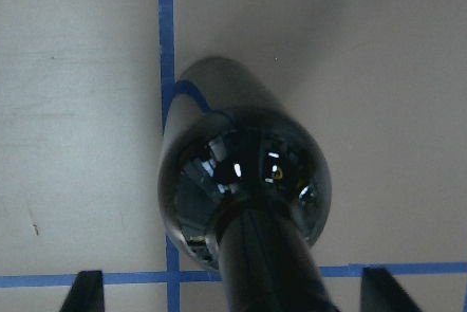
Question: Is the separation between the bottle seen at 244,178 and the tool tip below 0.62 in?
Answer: No

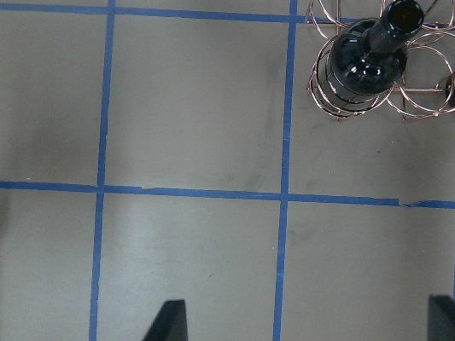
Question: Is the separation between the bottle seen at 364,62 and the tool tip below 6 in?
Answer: No

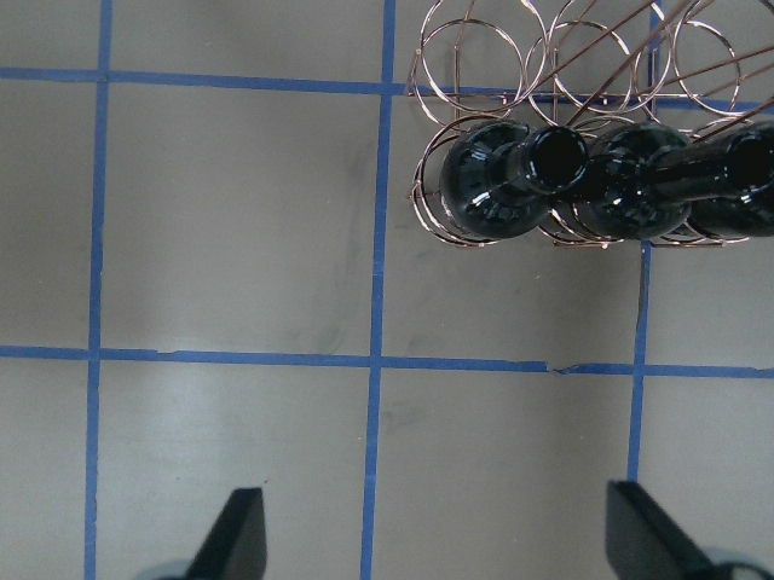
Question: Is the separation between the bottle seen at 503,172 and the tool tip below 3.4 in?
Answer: No

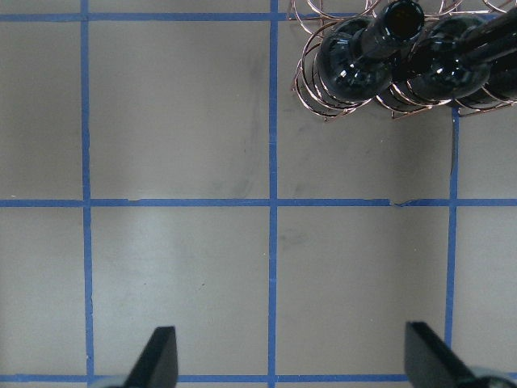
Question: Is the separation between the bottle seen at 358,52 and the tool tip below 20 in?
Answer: Yes

